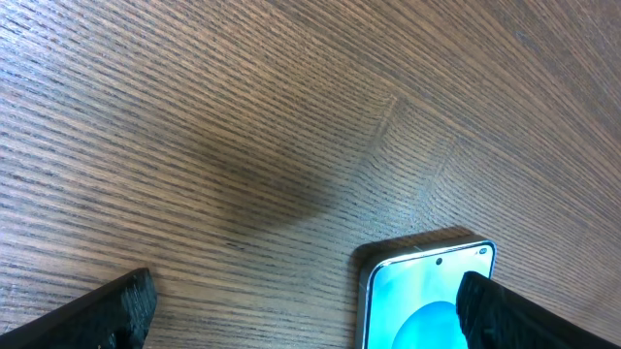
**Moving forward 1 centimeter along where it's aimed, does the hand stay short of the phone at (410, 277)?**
yep

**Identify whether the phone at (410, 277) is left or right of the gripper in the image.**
right

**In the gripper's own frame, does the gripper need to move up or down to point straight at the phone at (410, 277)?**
down

